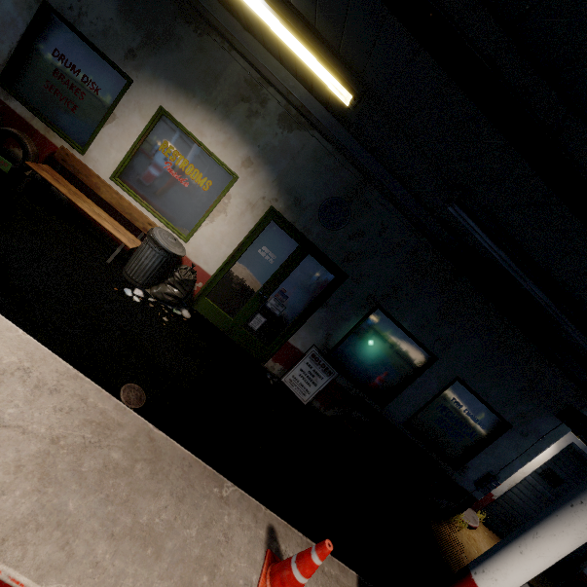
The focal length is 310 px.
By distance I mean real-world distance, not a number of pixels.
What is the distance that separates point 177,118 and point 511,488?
38.3 ft

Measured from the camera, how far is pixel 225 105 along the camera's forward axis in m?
5.22

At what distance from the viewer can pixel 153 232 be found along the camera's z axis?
5199 millimetres

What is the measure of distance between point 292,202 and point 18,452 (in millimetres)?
4733

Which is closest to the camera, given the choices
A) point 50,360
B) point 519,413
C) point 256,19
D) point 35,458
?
point 35,458

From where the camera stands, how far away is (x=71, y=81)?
17.3ft

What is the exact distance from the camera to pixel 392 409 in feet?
21.7

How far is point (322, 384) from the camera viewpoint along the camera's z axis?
599 centimetres

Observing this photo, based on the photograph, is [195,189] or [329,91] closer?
[329,91]

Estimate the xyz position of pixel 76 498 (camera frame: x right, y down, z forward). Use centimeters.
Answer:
(-162, 153, 240)

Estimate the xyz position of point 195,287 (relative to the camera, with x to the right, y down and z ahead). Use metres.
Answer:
(-1.90, -0.13, 6.09)

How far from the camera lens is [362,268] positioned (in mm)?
5853

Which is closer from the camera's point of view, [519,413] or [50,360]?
[50,360]

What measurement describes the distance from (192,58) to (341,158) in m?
2.93

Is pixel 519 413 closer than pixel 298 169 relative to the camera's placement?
No

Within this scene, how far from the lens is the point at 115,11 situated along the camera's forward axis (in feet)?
16.2

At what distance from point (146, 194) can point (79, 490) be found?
4.78 meters

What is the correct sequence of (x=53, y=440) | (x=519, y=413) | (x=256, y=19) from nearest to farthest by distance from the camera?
(x=53, y=440)
(x=256, y=19)
(x=519, y=413)

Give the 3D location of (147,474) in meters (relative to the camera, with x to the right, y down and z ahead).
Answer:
(-1.33, 1.65, 2.91)

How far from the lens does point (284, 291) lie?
6.13 meters

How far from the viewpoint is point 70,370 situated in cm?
315

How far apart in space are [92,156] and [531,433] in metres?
10.2

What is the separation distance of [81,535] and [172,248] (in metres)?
3.95
